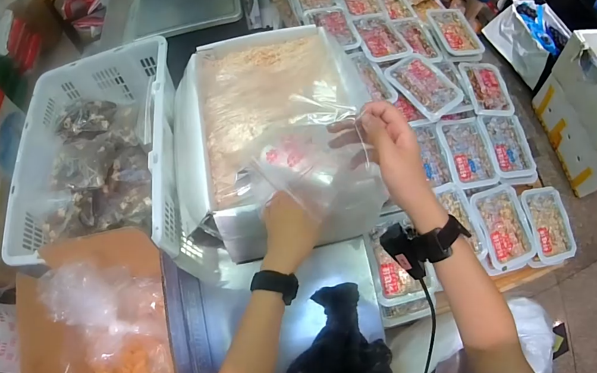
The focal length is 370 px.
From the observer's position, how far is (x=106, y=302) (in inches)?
18.45

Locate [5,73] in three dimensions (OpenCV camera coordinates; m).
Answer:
(-1.644, -0.645, 1.518)

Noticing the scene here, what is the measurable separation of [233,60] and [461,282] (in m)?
0.607

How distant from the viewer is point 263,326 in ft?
1.261

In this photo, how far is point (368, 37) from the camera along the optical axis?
0.850 metres

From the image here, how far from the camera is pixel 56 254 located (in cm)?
46.5

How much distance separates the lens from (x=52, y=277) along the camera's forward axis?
1.472 ft

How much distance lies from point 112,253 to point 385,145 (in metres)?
0.407

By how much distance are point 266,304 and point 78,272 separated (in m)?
0.278

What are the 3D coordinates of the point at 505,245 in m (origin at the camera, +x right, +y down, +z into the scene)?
(0.433, 0.122, 0.670)

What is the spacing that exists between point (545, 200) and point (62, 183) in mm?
1041

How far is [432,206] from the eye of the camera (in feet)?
1.214

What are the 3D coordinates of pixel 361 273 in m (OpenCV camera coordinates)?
(0.118, 0.159, 0.660)

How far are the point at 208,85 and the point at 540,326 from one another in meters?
0.871

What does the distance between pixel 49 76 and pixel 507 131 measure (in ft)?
3.588

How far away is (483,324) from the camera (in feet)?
1.132

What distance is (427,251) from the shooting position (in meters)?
0.383

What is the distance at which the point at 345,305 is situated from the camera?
1.918 ft
